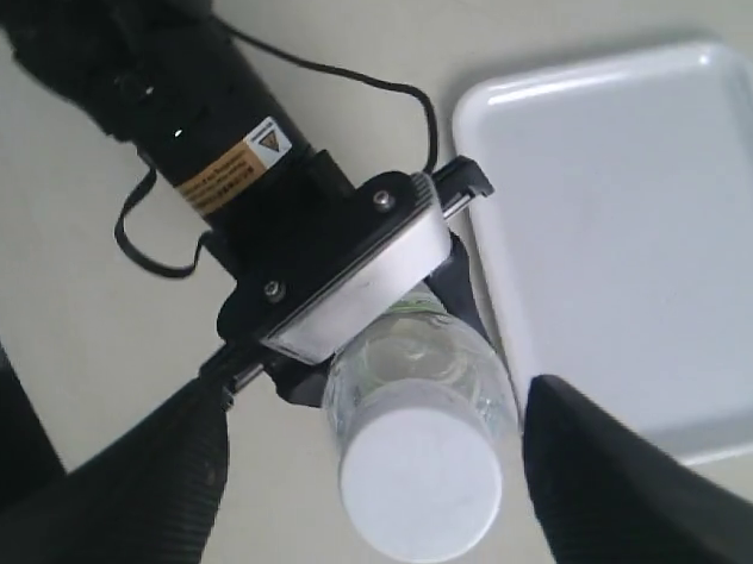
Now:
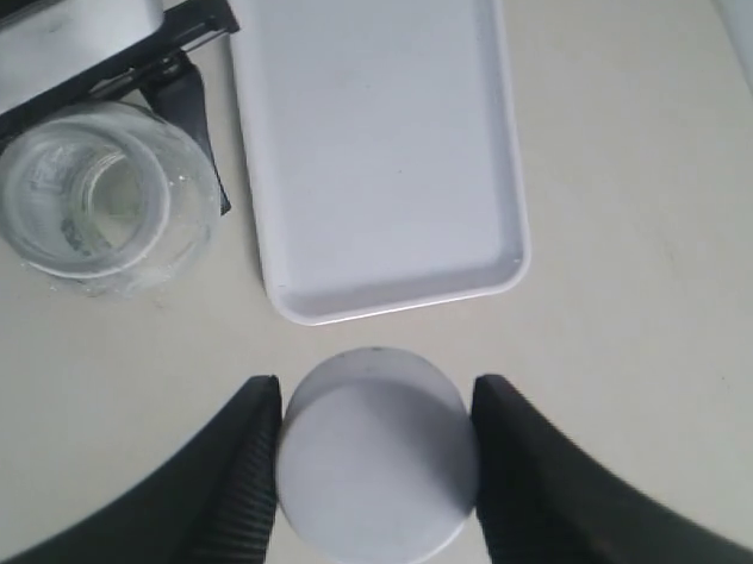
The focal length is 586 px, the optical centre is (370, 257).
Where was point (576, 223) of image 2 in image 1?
out of view
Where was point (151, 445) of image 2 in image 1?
out of view
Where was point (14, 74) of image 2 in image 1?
[335, 327]
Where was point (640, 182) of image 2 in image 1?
out of view
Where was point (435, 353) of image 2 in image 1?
hidden
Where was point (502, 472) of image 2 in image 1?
on the gripper
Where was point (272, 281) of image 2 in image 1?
hidden
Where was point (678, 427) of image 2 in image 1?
out of view
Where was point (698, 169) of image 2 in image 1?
out of view
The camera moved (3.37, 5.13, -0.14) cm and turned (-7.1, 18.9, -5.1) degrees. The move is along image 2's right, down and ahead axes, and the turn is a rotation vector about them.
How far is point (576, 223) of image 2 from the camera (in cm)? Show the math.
In image 1: out of view, so can't triangulate
Depth by eye ≈ 45.2 cm
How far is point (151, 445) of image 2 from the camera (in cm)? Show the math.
In image 1: out of view, so can't triangulate
Depth by eye ≈ 36.5 cm
